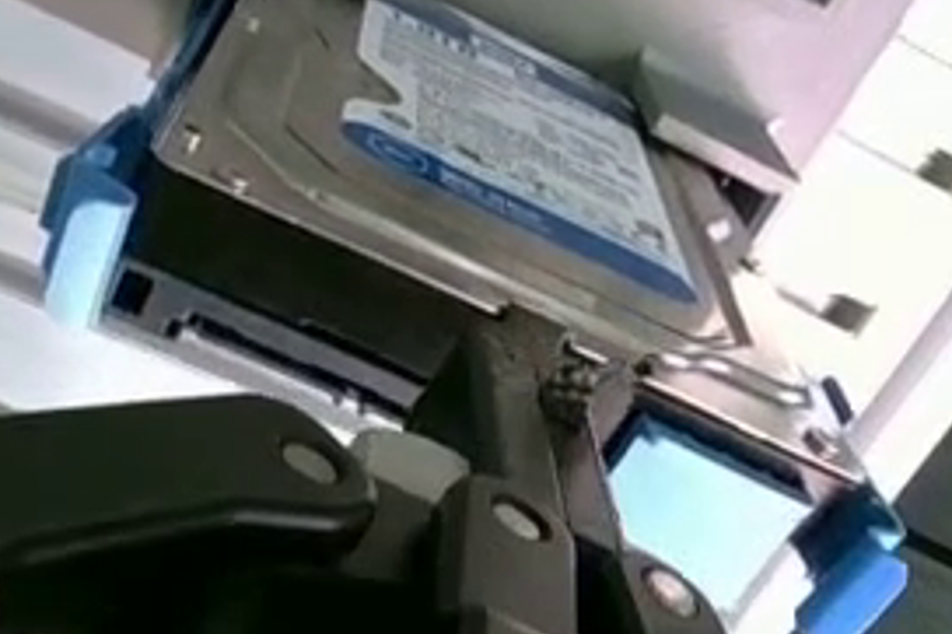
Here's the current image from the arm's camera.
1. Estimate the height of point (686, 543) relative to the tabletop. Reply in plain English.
It's 16 centimetres up.
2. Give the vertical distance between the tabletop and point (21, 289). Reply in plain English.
It's 0 centimetres up.
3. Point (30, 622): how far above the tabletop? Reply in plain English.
It's 24 centimetres up.
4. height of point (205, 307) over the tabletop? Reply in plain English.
It's 15 centimetres up.
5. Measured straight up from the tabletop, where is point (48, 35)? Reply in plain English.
It's 0 centimetres up.
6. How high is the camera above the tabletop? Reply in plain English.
The camera is at 31 centimetres.
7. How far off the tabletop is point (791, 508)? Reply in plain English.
Its height is 16 centimetres.
